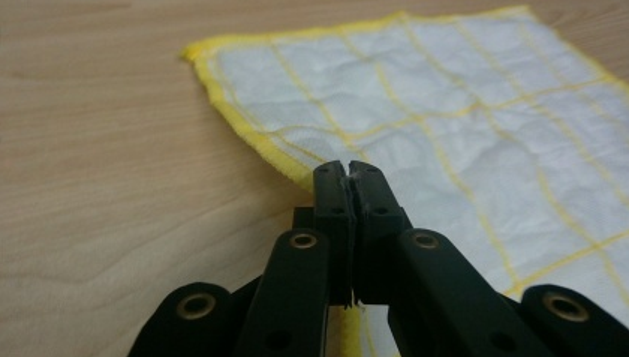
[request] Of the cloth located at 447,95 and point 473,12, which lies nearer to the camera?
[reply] The cloth located at 447,95
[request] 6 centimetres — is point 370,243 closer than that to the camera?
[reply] No
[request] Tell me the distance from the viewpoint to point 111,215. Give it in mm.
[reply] 124 millimetres
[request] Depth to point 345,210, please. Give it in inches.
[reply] 3.2 inches
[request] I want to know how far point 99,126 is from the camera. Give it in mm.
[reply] 145 millimetres
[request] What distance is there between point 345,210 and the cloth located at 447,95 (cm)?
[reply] 14.8 centimetres
